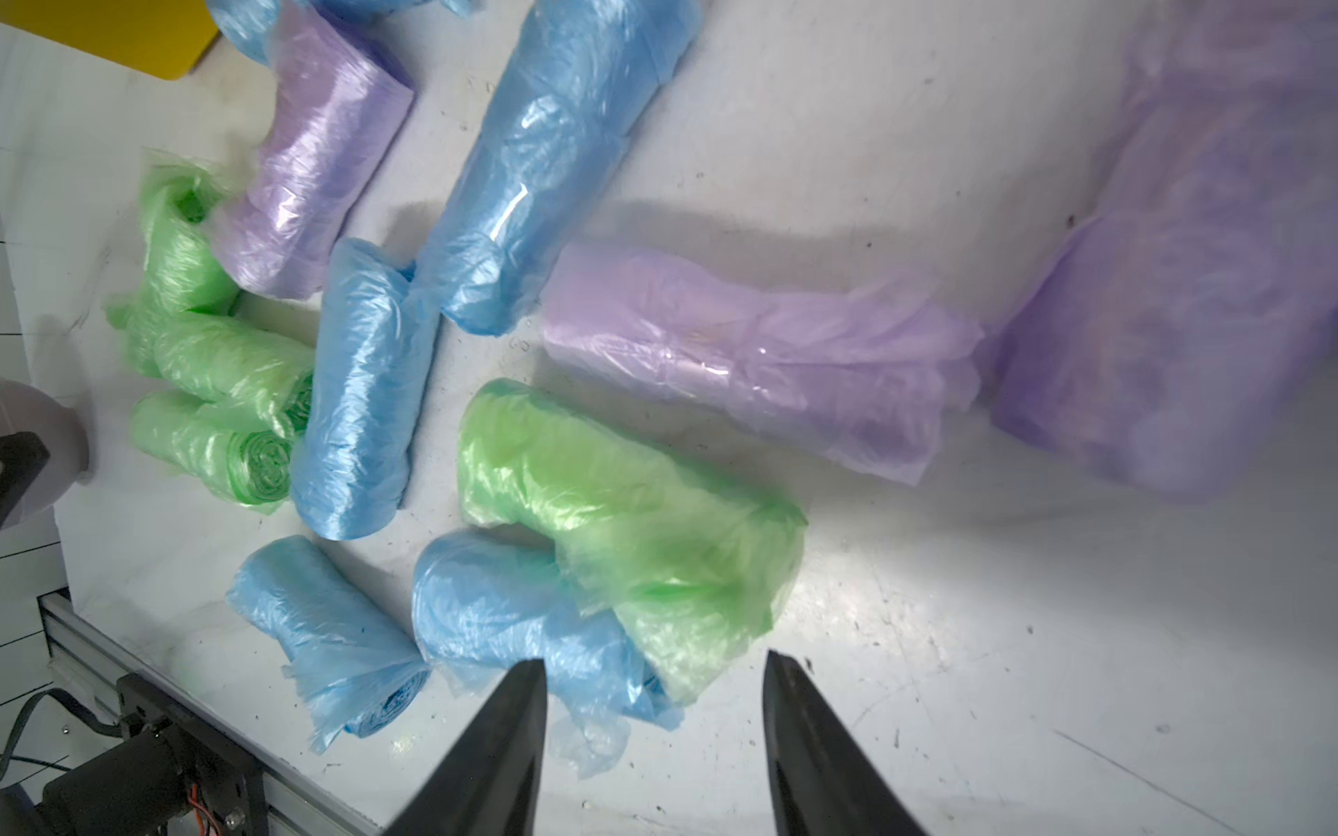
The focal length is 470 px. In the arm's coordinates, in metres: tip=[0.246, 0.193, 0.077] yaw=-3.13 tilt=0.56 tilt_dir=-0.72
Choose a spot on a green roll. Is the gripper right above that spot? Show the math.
Green roll: at (631, 536)
Where the gripper would land: (691, 634)
Gap right in the image ≈ -0.017 m
Gap up in the image ≈ 0.020 m
Image right, in the arm's axes = (cos(yaw), sin(yaw)) = (cos(-3.13), sin(-3.13)) = (-1.000, -0.012)
Image up, in the arm's axes = (-sin(yaw), cos(yaw)) = (0.012, -1.000)
Move = gap right × image right + gap up × image up = -0.017 × (-1.000, -0.012) + 0.020 × (0.012, -1.000) = (0.017, -0.020) m
New position = tip + move = (0.246, 0.193) + (0.017, -0.020) = (0.263, 0.173) m
Distance to move = √(0.017² + (-0.020)²) = 0.026 m
Lined up (within 0.02 m)? 0.026 ≥ 0.02, so no
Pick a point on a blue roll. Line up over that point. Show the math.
Blue roll: at (506, 616)
Where the gripper would land: (691, 634)
Gap right in the image ≈ -0.065 m
Gap up in the image ≈ -0.014 m (as if seen from straight overhead; perspective puts the point's pixel above the landing spot)
Image right, in the arm's axes = (cos(yaw), sin(yaw)) = (cos(-3.13), sin(-3.13)) = (-1.000, -0.012)
Image up, in the arm's axes = (-sin(yaw), cos(yaw)) = (0.012, -1.000)
Move = gap right × image right + gap up × image up = -0.065 × (-1.000, -0.012) + (-0.014) × (0.012, -1.000) = (0.065, 0.015) m
New position = tip + move = (0.246, 0.193) + (0.065, 0.015) = (0.311, 0.208) m
Distance to move = √(0.065² + 0.015²) = 0.067 m
Lined up before moving (within 0.02 m)? 0.067 ≥ 0.02, so no
